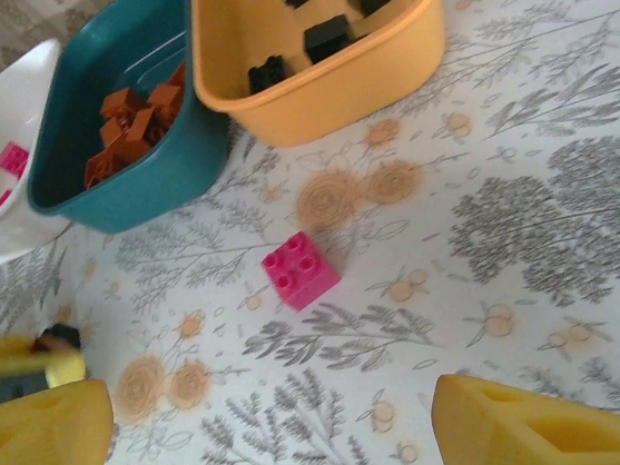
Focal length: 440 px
Swinging the camera right or left would put the teal tray at 153,190 farther from the centre of view. Which is it?

Right

Would the teal tray at 153,190 get closer to the centre if the camera's view shifted left?

Yes

